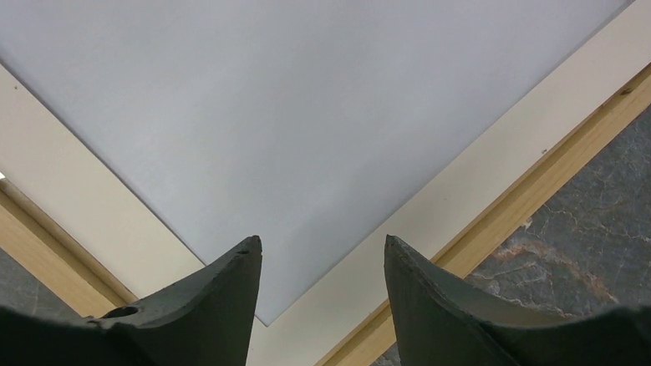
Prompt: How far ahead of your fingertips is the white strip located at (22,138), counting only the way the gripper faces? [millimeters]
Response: ~57 mm

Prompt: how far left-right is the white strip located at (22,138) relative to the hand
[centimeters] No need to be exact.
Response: left by 15 cm

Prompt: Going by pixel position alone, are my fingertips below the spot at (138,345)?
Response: no

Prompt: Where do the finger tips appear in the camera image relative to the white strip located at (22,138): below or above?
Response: below

